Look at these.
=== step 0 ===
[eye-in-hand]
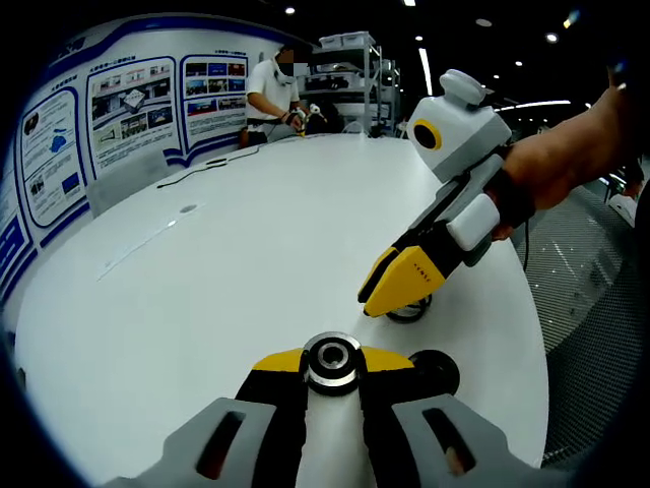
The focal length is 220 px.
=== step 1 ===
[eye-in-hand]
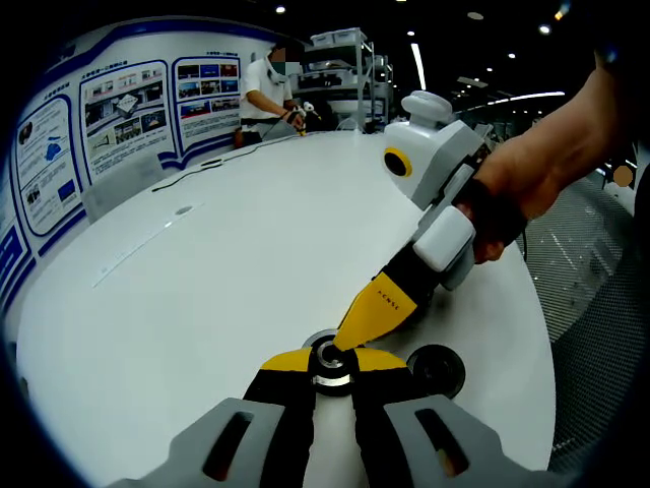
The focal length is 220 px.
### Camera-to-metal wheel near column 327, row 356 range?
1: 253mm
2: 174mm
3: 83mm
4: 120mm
4

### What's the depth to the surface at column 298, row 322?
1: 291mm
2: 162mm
2

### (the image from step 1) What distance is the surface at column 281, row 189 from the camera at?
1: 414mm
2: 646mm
1

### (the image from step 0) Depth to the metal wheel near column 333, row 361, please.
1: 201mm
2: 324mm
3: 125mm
3

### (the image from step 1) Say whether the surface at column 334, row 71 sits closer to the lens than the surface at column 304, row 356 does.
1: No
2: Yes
1

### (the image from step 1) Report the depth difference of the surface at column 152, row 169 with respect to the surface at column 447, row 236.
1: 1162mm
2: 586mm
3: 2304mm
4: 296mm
2

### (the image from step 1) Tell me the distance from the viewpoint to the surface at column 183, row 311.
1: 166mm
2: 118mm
1

